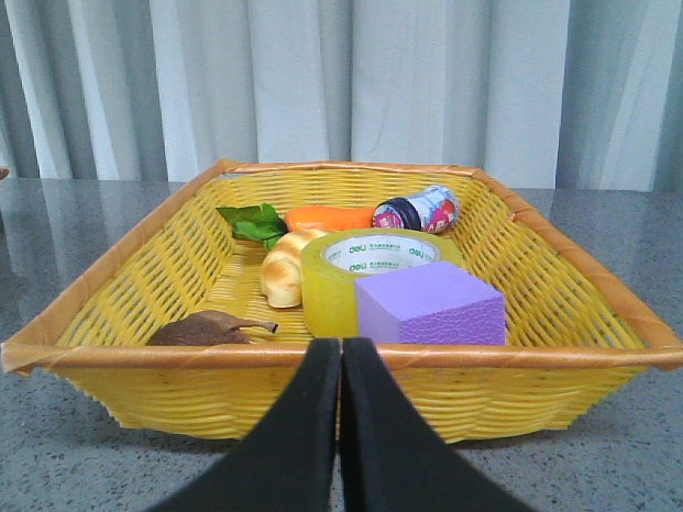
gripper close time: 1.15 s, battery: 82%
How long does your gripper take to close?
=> My gripper takes 1.15 s to close.
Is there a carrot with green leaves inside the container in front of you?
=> Yes, an orange carrot with green leaves is in there.
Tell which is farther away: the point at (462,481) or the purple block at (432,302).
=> the purple block at (432,302)
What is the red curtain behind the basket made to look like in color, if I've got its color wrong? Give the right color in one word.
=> White
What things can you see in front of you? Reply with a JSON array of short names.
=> ["yellow basket", "roll of tape", "purple block", "carrot with green leaves", "small can", "bread roll", "brown pear-shaped object", "curtain", "gray surface", "black gripper"]
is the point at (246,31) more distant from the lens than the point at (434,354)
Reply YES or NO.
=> YES
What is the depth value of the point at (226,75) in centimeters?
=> 71.0cm
